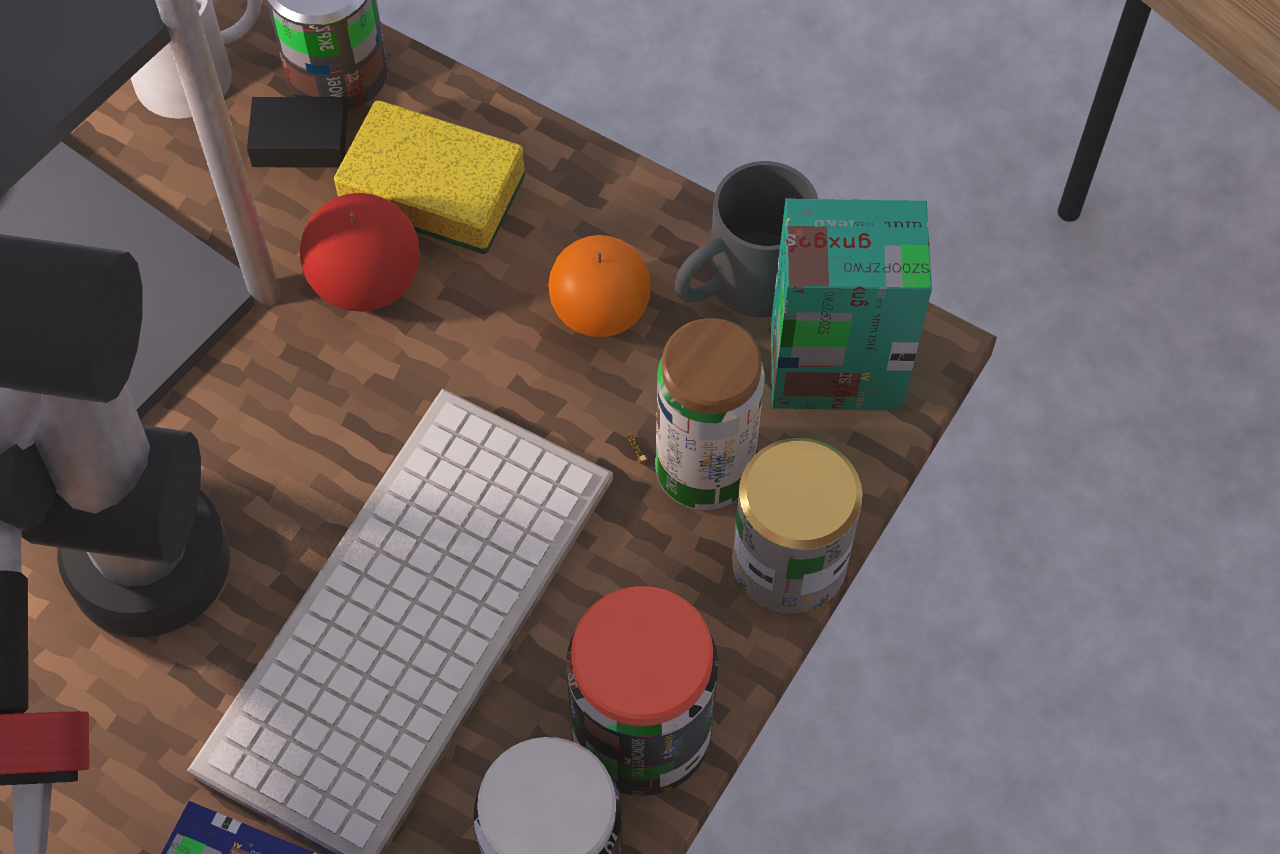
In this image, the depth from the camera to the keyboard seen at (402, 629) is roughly 4 ft.
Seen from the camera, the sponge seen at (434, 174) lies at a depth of 5 ft.
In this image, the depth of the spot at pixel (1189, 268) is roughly 8 ft.
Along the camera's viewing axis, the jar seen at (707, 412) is 4 ft out.
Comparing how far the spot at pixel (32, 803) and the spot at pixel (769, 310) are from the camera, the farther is the spot at pixel (769, 310).
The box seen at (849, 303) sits 4 ft from the camera.
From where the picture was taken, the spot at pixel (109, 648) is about 4 ft away.
